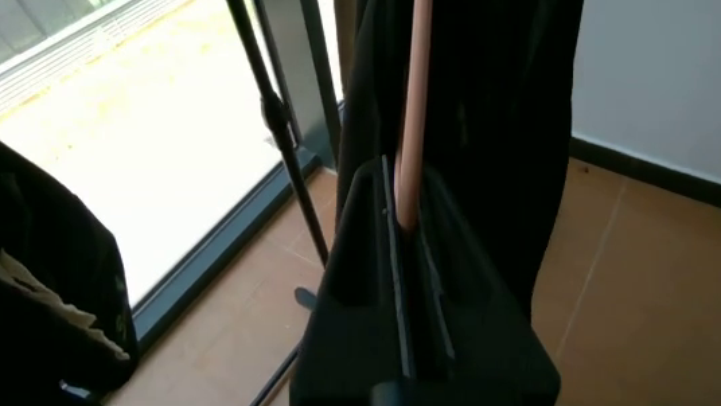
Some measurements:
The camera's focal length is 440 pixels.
Which object has the greater depth, pixel (241,210) or pixel (288,42)? Use a full sentence.
Answer:
Between pixel (241,210) and pixel (288,42), the more distant from the lens is pixel (241,210).
What's the distance to pixel (84,277) from the camera position (centimeters)? Use a full sentence.
Answer:
In this image, the depth of pixel (84,277) is roughly 55cm.
distance pixel (265,36) and pixel (84,277)
(Unit: centimeters) Use a full sentence.
Answer:
The distance separating pixel (265,36) and pixel (84,277) is roughly 94cm.
Which one's nearer, pixel (63,334) or pixel (124,148)? Use a full sentence.
Answer:
The nearer to the camera, of pixel (63,334) and pixel (124,148), is pixel (63,334).
For this image, determine the depth of pixel (696,249). (Unit: centimeters) Use a full sentence.
Answer:
Judging by eye, pixel (696,249) is 128cm from the camera.
